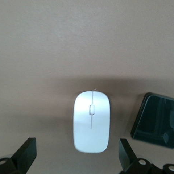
* **fingertip plane to the black phone at (160, 121) (cm):** 6.6
* **fingertip plane to the white mouse at (91, 121) (cm):** 6.3
* **wrist-cam vertical offset from the gripper axis to the white mouse at (91, 121) (cm; count down as positive):** -0.3
* **TCP correction for the black phone at (160, 121) (cm; use signs: + is right and down):** (13.2, -0.3)
* **TCP lateral offset to the white mouse at (91, 121) (cm; use signs: + is right):** 1.9
